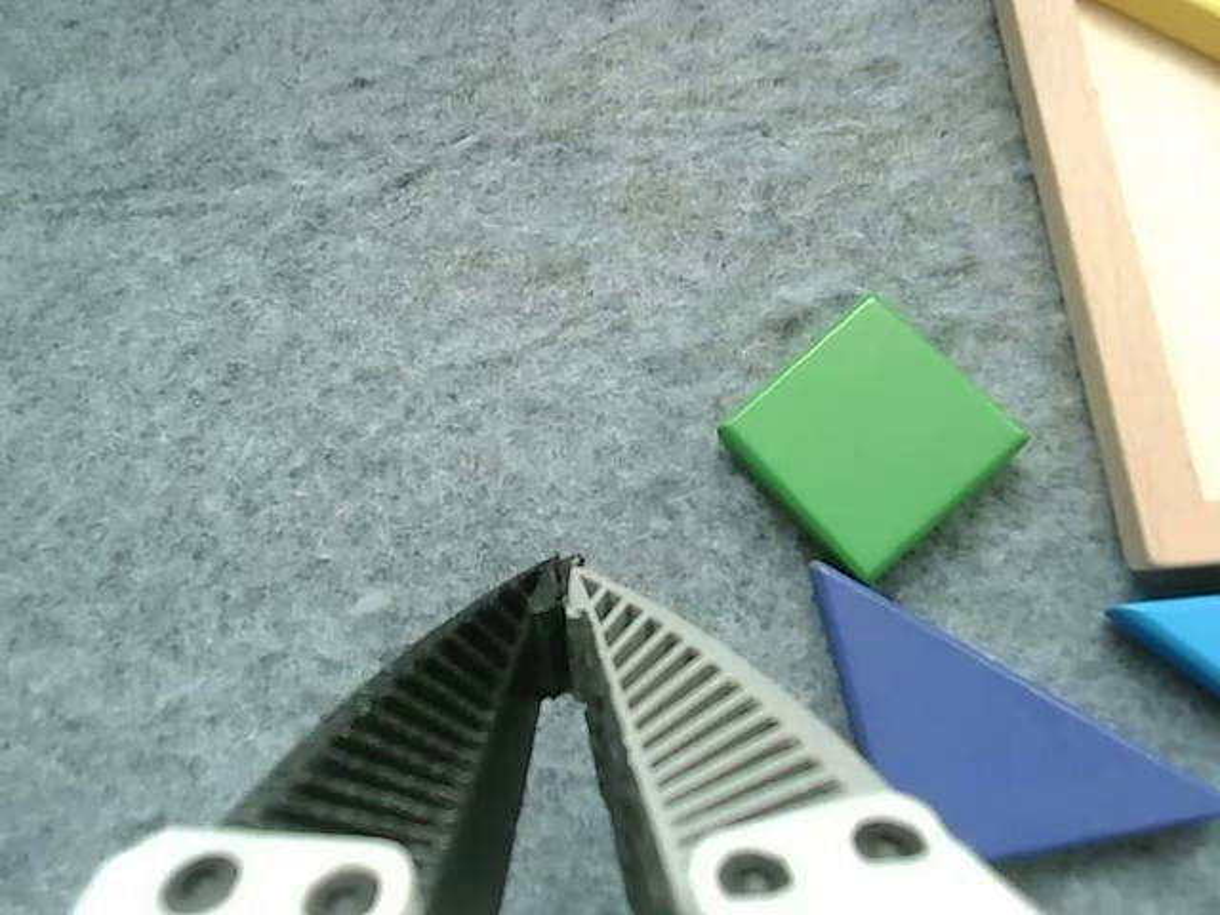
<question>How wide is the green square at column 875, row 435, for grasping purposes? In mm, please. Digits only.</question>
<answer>35</answer>
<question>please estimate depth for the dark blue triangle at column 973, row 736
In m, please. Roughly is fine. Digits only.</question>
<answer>0.12</answer>
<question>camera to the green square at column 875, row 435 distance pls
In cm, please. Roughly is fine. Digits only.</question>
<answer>14</answer>
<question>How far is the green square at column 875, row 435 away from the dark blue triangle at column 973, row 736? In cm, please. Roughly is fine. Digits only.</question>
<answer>5</answer>
